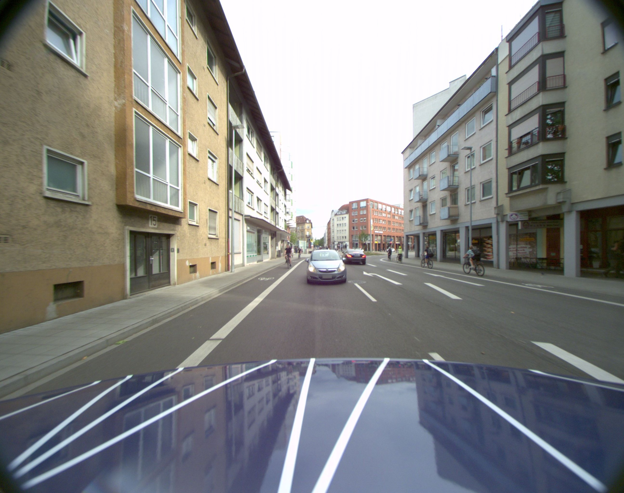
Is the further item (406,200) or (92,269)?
(406,200)

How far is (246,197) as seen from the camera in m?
17.9

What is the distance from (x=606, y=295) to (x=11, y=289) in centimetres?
1668

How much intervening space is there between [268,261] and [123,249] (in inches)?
741

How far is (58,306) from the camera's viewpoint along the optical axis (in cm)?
466

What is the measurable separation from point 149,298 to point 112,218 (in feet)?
8.51

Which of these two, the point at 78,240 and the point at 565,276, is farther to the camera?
the point at 565,276

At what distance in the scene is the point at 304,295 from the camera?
25.5 ft

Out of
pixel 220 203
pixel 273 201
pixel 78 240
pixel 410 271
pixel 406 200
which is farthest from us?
pixel 406 200

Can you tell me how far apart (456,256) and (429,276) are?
15.1 m

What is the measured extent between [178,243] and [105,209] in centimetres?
309

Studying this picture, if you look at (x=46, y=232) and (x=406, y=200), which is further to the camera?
(x=406, y=200)

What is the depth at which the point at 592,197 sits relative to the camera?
10248mm

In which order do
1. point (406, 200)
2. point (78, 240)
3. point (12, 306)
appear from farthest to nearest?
point (406, 200)
point (78, 240)
point (12, 306)

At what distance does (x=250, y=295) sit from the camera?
25.4ft

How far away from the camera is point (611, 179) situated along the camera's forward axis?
31.4ft

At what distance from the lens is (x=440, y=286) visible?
31.8ft

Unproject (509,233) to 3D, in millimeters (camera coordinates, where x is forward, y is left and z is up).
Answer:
(14929, -13347, 1038)

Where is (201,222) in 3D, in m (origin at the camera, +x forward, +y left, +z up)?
(10.24, 5.24, 1.26)

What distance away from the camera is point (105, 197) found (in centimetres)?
555

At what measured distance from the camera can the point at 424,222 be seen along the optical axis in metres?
26.4

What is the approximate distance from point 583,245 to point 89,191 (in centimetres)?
2287

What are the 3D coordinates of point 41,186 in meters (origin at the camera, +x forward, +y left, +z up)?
(4.31, 5.35, 1.22)
